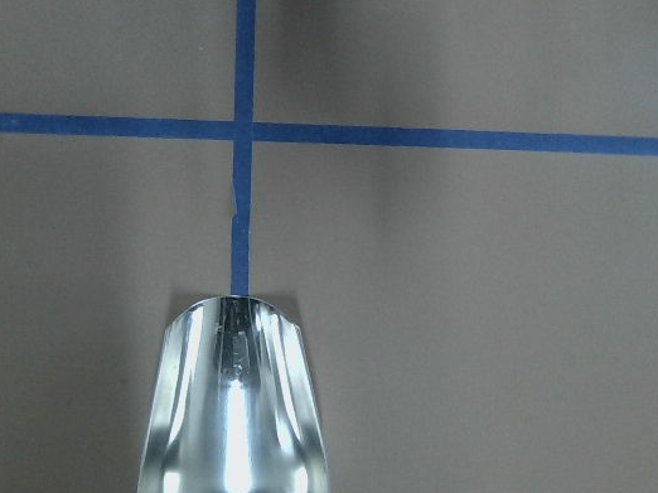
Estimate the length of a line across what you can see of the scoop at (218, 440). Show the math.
Physical size ≈ 9.5 cm
Edges: (145, 440), (323, 440)
Size in pixels = 323 - 145 = 178 px
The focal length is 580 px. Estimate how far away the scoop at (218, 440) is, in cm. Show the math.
Distance from the camera = focal length × physical size / size in pixels = 580 × 9.5 / 178 = 31.0 cm
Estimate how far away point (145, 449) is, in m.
0.308
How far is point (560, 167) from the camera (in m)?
0.329
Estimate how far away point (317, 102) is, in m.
0.314
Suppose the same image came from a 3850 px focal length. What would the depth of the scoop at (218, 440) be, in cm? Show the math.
Distance from the camera = focal length × physical size / size in pixels = 3850 × 9.5 / 178 = 205.5 cm
